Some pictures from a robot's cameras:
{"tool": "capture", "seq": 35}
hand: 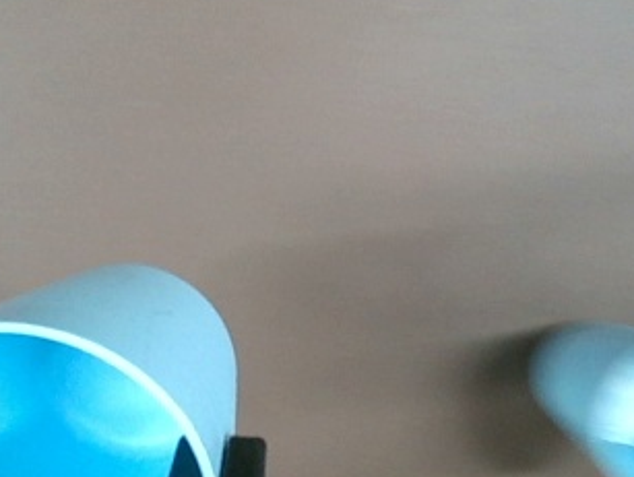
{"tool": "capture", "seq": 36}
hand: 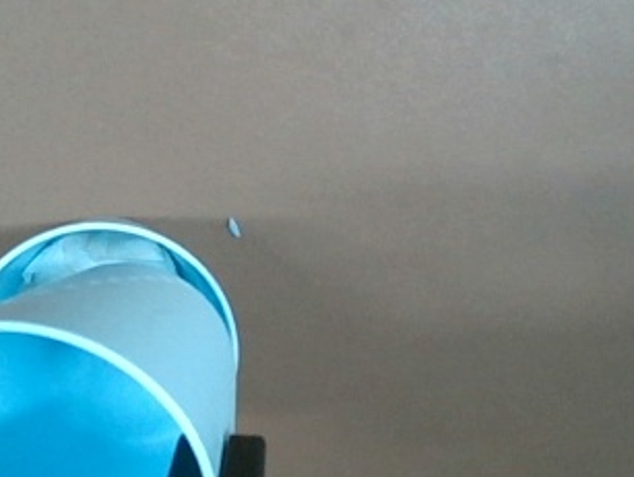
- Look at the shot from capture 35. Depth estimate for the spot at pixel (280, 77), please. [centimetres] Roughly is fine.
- 40 centimetres, roughly.
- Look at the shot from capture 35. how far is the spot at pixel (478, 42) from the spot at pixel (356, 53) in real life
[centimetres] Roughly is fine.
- Just about 7 centimetres.
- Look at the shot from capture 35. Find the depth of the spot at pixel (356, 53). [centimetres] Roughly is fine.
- About 41 centimetres from the camera.
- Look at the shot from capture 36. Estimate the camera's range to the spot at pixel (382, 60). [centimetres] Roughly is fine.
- 30 centimetres.
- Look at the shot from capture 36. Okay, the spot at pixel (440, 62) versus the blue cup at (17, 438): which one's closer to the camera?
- The blue cup at (17, 438) is closer to the camera.
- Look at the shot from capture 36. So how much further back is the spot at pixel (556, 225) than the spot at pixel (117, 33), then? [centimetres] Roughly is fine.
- My estimate is 5 centimetres.
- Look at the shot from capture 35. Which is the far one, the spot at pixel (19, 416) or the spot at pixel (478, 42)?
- I think the spot at pixel (478, 42).
